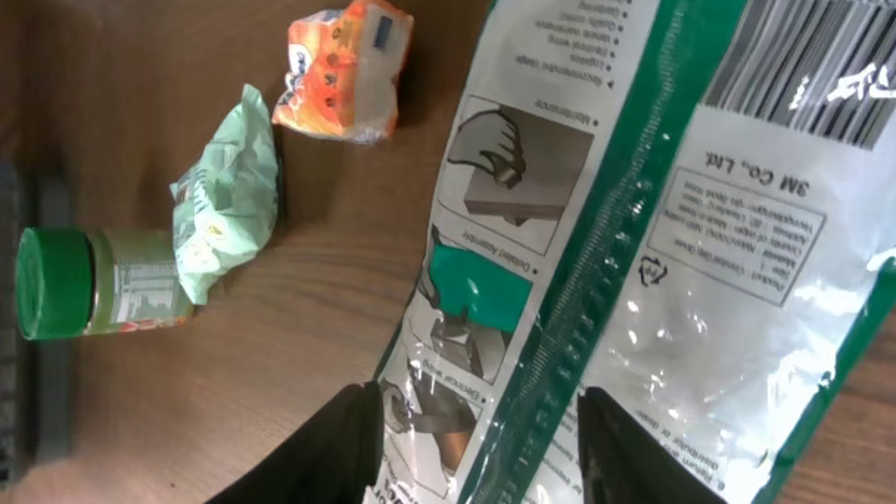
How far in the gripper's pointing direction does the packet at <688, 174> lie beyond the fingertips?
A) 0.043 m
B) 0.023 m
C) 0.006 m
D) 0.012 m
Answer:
A) 0.043 m
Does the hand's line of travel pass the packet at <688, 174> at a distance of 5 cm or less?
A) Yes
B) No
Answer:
B) No
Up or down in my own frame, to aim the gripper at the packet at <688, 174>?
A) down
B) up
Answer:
B) up
